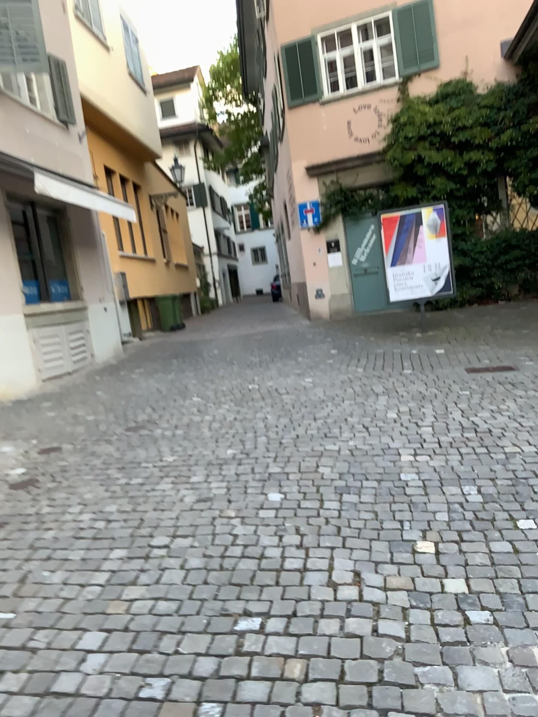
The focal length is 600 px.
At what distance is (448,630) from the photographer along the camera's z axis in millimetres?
2115

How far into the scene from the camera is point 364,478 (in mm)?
3594

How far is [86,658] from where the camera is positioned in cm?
212

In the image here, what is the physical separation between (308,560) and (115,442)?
2.52 metres

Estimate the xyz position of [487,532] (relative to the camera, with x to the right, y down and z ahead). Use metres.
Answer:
(1.05, 0.86, 2.86)

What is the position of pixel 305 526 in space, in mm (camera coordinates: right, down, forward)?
(189, 884, 3012)

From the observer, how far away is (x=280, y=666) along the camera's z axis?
1.96 m

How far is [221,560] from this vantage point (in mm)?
2729

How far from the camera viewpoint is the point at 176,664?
2.03m

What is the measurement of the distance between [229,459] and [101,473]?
2.92 feet

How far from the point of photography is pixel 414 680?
1859mm

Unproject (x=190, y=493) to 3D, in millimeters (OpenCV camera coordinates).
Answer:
(-461, 850, 3582)

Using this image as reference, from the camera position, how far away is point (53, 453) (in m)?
4.68

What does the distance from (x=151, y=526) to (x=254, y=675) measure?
1.36 meters

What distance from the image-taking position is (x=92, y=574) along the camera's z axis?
2.70 meters

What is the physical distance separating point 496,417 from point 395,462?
1.20 m

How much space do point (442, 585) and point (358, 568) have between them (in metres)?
0.35
